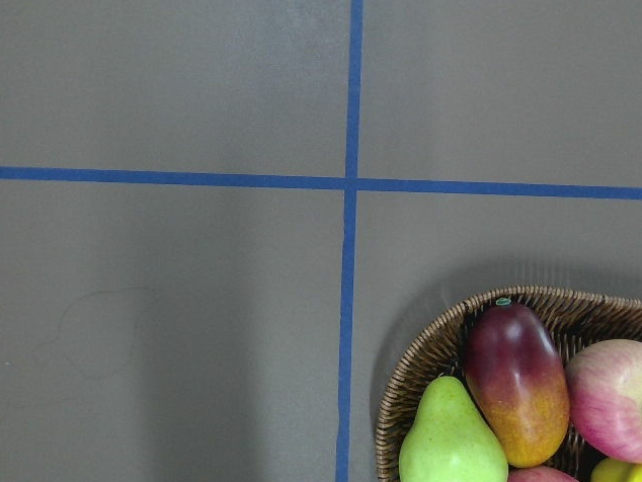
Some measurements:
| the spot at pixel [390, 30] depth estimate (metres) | 0.389 |
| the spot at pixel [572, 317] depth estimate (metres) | 0.364 |
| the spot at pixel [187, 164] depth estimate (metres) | 0.381 |
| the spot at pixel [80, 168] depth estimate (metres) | 0.378 |
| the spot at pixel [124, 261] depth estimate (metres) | 0.377 |
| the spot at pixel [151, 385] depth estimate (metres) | 0.375 |
